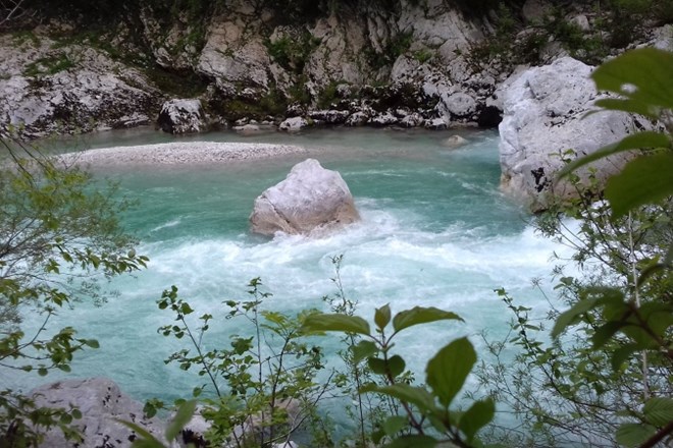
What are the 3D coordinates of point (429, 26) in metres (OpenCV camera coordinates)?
(3.21, -6.80, 18.58)

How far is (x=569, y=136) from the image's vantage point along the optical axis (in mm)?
8422

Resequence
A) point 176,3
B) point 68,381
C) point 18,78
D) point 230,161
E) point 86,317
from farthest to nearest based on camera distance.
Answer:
point 176,3 > point 18,78 > point 230,161 > point 86,317 > point 68,381

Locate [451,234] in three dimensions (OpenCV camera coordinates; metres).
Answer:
(1.58, 0.15, 7.43)

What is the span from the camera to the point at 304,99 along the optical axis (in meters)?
19.2

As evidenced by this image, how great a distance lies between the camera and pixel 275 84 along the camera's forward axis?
64.7 feet

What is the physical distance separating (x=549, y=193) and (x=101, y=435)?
2.69m

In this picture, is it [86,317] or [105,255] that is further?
[86,317]

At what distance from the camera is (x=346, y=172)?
11.3 meters

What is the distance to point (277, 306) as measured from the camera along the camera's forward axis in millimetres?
5559

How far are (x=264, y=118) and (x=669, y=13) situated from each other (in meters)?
12.5

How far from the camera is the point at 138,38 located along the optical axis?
21.4 m

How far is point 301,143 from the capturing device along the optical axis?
15.1 m

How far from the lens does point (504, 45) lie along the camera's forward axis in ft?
57.3

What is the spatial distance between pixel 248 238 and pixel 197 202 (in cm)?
238

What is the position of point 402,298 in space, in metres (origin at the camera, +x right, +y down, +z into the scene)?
(0.68, 0.77, 5.57)

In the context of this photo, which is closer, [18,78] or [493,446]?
[493,446]

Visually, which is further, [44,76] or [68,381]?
[44,76]

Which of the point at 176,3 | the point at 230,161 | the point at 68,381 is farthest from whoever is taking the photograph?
the point at 176,3

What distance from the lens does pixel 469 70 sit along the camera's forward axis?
17188 millimetres

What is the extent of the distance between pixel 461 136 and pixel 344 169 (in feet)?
13.9

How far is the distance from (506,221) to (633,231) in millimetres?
5462

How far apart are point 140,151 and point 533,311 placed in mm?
11232
